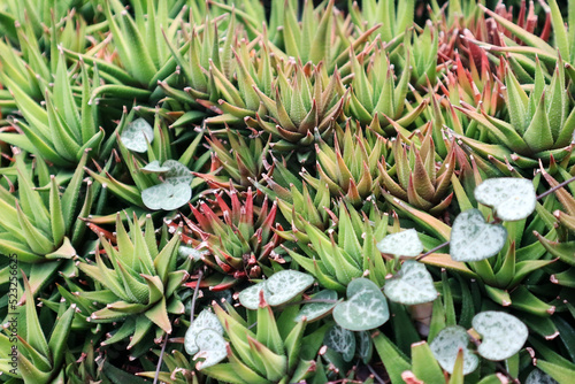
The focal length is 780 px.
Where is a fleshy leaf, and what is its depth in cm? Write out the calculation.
Location: (507, 197)
Edges: (475, 189), (535, 202)
Size in pixels = √((535 − 475)² + (202 − 189)²) = 61 px
Physical size ≈ 1.9 cm
Distance = focal length × physical size ÷ size in pixels = 780 × 1.9 ÷ 61 = 24.3 cm
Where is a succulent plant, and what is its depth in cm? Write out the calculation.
Location: (137, 281)
Edges: (135, 217), (138, 342)
Size in pixels = √((138 − 135)² + (342 − 217)²) = 125 px
Physical size ≈ 4.6 cm
Distance = focal length × physical size ÷ size in pixels = 780 × 4.6 ÷ 125 = 28.7 cm
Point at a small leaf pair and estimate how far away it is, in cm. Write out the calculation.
Location: (491, 344)
Edges: (434, 354), (527, 328)
Size in pixels = √((527 − 434)² + (354 − 328)²) = 97 px
Physical size ≈ 3.0 cm
Distance = focal length × physical size ÷ size in pixels = 780 × 3.0 ÷ 97 = 24.1 cm
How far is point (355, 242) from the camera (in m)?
0.271
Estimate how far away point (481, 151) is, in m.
0.294
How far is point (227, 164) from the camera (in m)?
0.317
